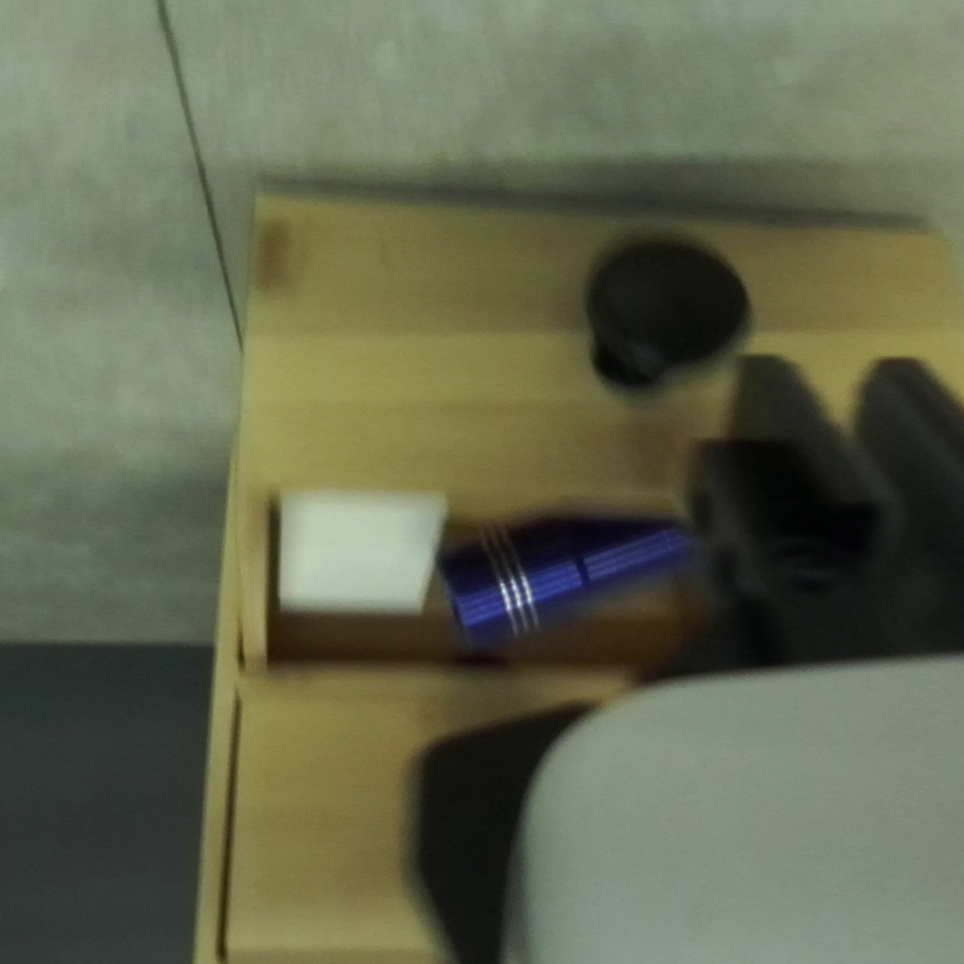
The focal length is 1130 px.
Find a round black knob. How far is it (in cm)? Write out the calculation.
Location: (666, 308)
Edges: (590, 343), (732, 267)
Size in pixels = √((732 - 590)² + (343 - 267)²) = 161 px
True size ≈ 3.3 cm
Depth = focal length × true size / size in pixels = 1130 × 3.3 / 161 = 23.2 cm
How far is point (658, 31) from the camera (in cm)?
20.1
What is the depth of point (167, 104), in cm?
21.9
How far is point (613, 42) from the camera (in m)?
0.204
